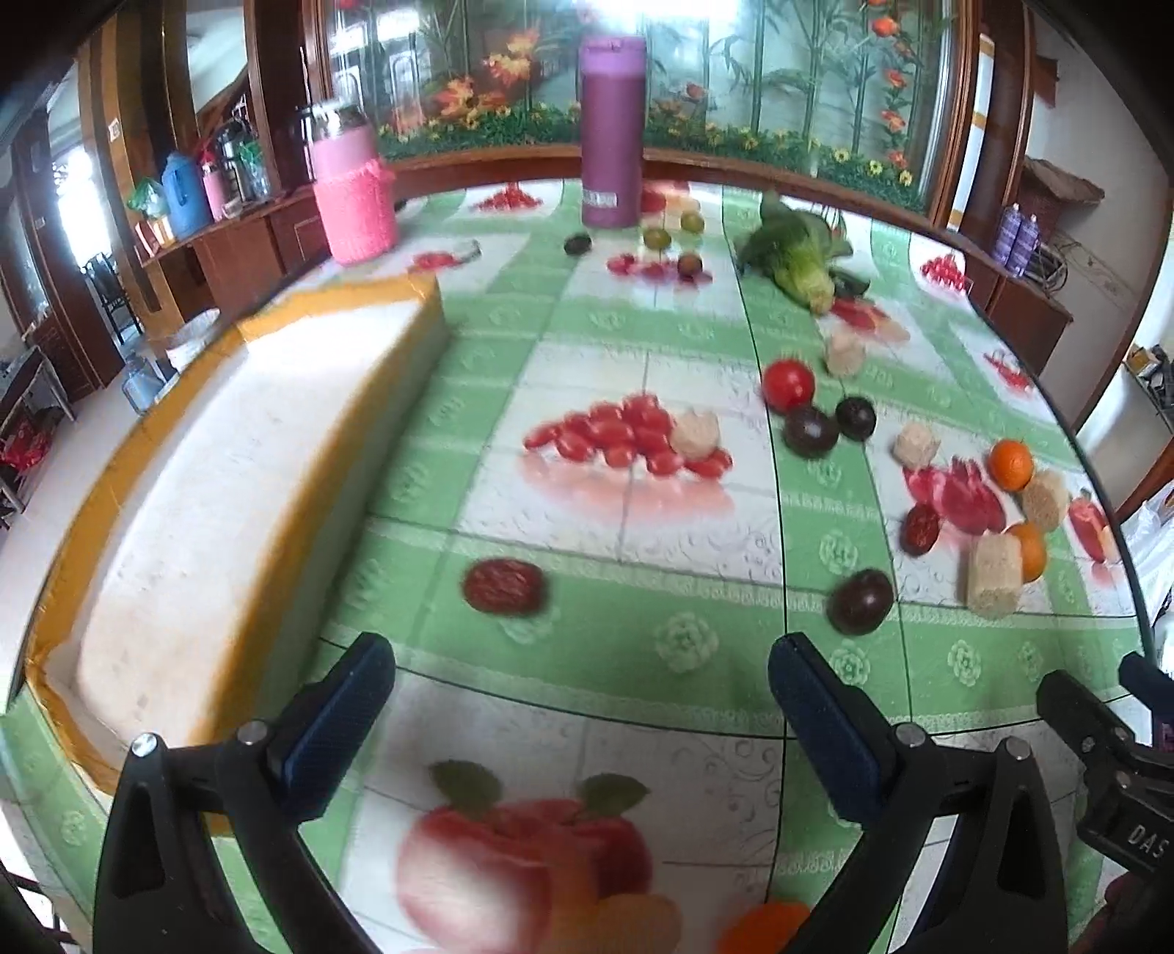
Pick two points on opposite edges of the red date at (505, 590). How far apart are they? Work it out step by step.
Real size ≈ 2.0 cm
Endpoints: (505, 557), (505, 616)
Apparent size = 616 - 557 = 59 px
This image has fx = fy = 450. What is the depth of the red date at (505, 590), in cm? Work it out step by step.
Depth = focal length * real size / apparent size = 450 * 2.0 / 59 = 15.3 cm
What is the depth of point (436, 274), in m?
0.336
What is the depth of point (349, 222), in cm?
33.7
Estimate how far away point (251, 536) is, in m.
0.174
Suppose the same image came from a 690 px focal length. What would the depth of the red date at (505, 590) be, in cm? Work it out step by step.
Depth = focal length * real size / apparent size = 690 * 2.0 / 59 = 23.4 cm
